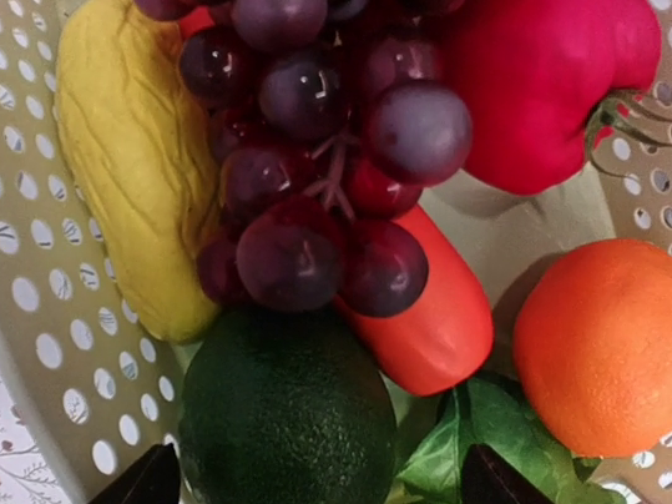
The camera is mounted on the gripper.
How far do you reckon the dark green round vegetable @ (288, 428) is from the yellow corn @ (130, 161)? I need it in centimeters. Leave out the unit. 8.1
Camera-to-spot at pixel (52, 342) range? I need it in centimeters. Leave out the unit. 8.6
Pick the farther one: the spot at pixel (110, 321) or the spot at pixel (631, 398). spot at pixel (110, 321)
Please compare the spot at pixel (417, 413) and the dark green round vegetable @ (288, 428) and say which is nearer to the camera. dark green round vegetable @ (288, 428)
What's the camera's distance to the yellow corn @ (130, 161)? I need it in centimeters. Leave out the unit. 10.4
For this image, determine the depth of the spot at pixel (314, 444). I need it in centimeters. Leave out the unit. 9.7
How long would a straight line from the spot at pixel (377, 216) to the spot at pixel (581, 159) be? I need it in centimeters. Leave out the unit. 6.7
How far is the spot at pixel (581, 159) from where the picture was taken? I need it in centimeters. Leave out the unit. 10.8
